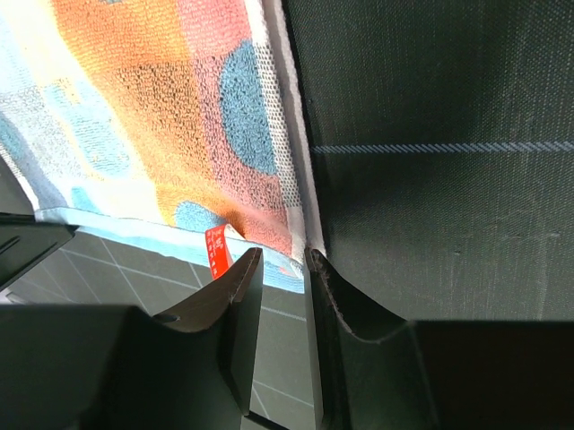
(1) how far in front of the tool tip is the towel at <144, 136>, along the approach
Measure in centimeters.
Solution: 5.5 cm
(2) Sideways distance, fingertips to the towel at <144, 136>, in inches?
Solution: 2.6 in to the left
